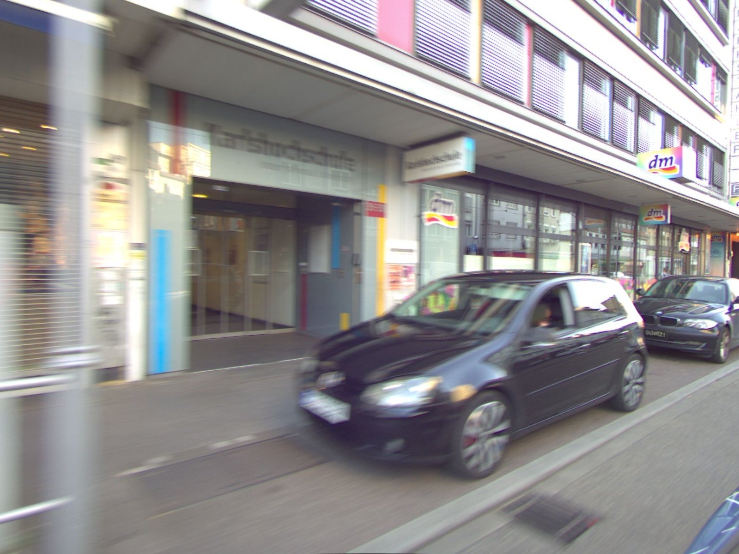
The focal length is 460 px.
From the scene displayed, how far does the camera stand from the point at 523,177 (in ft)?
33.9

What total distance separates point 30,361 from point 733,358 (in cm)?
1033

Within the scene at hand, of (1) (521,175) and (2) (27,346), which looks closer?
(2) (27,346)

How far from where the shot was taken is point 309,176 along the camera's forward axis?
6.89 metres

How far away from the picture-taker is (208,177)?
231 inches

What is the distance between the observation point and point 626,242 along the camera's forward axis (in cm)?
1451

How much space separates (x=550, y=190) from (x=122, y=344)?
966cm

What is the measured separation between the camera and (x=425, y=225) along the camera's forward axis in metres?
8.54

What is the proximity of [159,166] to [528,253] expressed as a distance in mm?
10102

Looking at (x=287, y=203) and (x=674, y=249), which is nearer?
(x=287, y=203)

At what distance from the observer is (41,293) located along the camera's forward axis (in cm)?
522

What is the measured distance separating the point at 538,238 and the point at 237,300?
24.8ft

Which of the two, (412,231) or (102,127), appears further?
(412,231)

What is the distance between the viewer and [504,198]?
1018 centimetres

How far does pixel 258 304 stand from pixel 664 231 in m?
17.1

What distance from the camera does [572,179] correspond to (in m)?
11.0

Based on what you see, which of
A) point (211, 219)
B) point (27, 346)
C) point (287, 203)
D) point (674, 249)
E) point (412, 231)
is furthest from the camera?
point (674, 249)

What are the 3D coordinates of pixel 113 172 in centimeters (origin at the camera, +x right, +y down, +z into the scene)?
(-292, -115, 524)

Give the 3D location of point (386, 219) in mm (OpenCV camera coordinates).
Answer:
(301, -953, 7888)

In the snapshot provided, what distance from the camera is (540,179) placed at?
1072 centimetres

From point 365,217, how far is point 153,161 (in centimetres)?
330

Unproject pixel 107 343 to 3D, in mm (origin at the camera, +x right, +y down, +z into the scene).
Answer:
(-3013, 734, 5306)

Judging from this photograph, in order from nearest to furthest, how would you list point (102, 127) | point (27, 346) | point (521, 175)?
point (102, 127) < point (27, 346) < point (521, 175)
